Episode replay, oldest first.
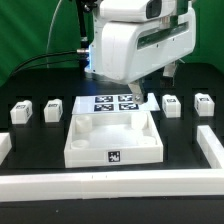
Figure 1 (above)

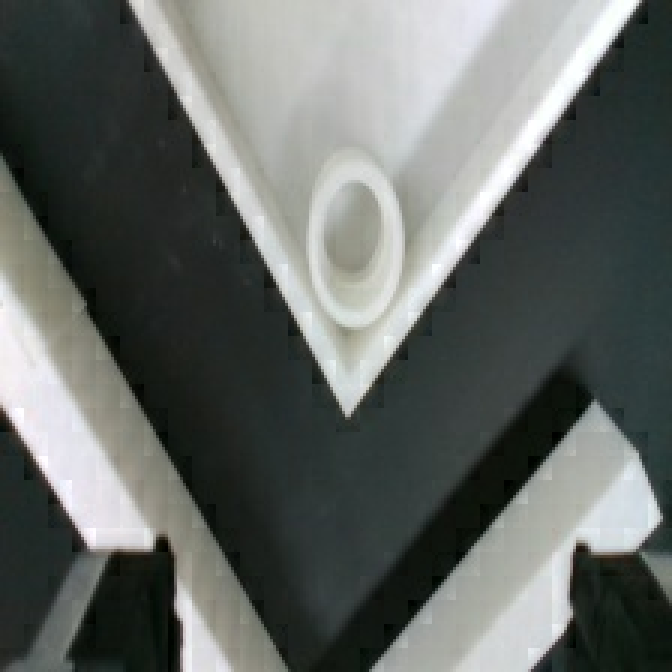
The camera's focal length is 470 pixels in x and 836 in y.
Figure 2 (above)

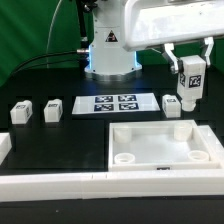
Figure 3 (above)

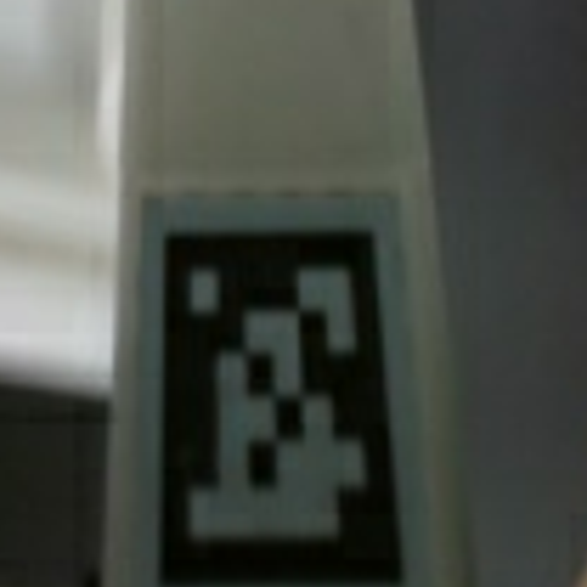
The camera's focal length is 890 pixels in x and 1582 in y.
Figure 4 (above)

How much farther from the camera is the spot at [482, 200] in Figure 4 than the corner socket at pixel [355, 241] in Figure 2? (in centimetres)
8.0
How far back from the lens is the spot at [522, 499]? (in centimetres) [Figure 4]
31.9
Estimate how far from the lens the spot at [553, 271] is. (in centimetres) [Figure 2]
19.1
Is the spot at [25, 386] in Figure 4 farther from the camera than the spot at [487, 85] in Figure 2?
yes
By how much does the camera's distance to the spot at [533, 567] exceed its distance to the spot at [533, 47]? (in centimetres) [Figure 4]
9.4
